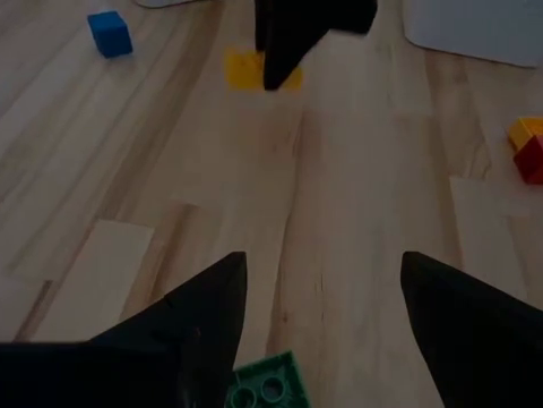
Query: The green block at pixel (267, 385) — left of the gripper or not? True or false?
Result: True.
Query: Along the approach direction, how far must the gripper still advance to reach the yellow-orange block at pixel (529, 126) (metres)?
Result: Approximately 0.261 m.
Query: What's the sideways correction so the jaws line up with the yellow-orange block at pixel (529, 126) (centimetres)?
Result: 21.6 cm to the right.
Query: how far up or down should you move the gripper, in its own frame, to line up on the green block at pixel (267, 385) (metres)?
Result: 0.100 m down.
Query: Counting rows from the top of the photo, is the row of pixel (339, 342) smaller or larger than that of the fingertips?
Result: Larger.
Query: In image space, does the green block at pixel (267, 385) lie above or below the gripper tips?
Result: Below.
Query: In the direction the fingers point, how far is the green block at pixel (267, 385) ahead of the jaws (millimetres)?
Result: Approximately 54 mm.
